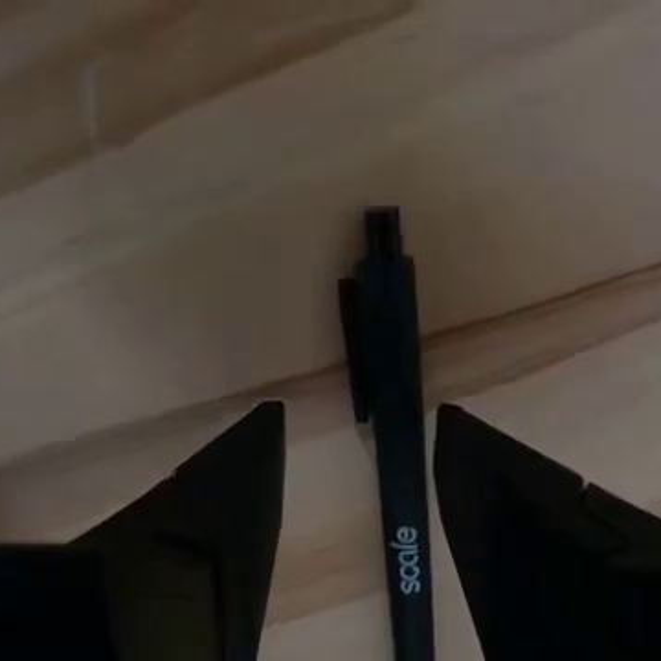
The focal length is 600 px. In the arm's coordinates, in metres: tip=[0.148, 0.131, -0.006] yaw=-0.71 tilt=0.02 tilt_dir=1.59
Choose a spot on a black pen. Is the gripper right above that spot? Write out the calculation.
Black pen: pixel (392, 423)
Spot straight below the gripper: (366, 421)
Offset right in the image ≈ 0.006 m
Offset up in the image ≈ 0.000 m
Image right, in the arm's axes = (cos(yaw), sin(yaw)) = (cos(-0.71), sin(-0.71)) = (0.758, -0.652)
Image up, in the arm's axes = (-sin(yaw), cos(yaw)) = (0.652, 0.758)
Move = offset right * image right + offset up * image up = 0.006 * (0.758, -0.652) + 0.000 * (0.652, 0.758) = (0.005, -0.004) m
New position = tip + move = (0.148, 0.131) + (0.005, -0.004) = (0.153, 0.127) m
Distance to move = sqrt(0.005^2 + (-0.004)^2) = 0.006 m
Lined up (within 0.02 m)? 0.006 < 0.02, so yes
